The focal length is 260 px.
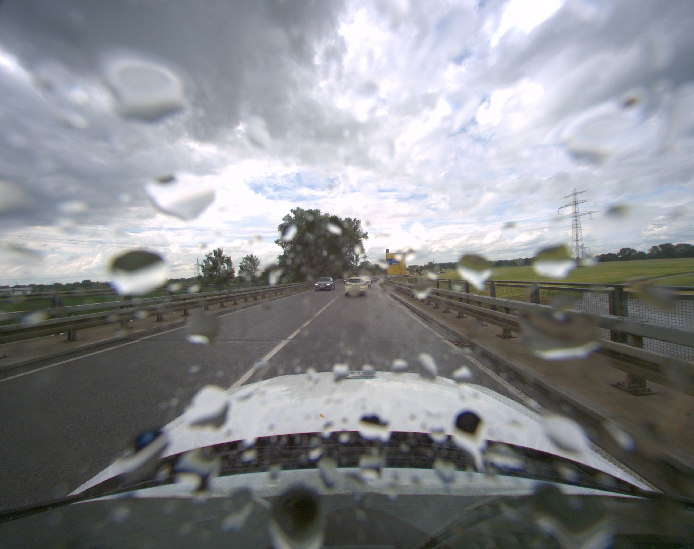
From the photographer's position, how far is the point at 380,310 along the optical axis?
1158cm

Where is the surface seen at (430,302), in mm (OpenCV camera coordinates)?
(3771, 1384, 12448)

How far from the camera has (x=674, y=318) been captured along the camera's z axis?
11.5ft

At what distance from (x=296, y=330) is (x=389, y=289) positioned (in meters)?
19.7

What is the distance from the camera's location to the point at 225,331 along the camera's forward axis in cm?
741

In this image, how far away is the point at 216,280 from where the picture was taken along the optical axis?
46.3 m

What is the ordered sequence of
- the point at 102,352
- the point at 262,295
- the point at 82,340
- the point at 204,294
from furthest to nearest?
the point at 262,295 > the point at 204,294 > the point at 82,340 > the point at 102,352

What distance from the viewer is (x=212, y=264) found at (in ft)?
157

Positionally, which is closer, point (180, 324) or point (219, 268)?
point (180, 324)

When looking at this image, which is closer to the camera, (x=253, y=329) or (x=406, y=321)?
(x=253, y=329)

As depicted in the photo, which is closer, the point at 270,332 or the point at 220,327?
the point at 270,332

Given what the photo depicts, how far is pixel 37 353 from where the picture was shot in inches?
204

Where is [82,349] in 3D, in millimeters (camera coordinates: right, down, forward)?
(-5871, 1640, 5670)

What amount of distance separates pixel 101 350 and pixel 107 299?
3464mm

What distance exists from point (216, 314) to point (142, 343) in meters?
4.59

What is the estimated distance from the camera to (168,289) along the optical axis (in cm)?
1083

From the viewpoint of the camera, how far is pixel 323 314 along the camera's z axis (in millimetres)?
10704

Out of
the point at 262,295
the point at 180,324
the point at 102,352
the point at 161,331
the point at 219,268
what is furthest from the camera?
the point at 219,268

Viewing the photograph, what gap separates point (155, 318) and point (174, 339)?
14.2ft

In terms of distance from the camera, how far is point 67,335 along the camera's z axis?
6728 mm

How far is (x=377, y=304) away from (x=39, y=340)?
38.1ft

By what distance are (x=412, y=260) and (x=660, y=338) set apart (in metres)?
52.0

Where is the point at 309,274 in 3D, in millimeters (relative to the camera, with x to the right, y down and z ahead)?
(-7400, 273, 45641)
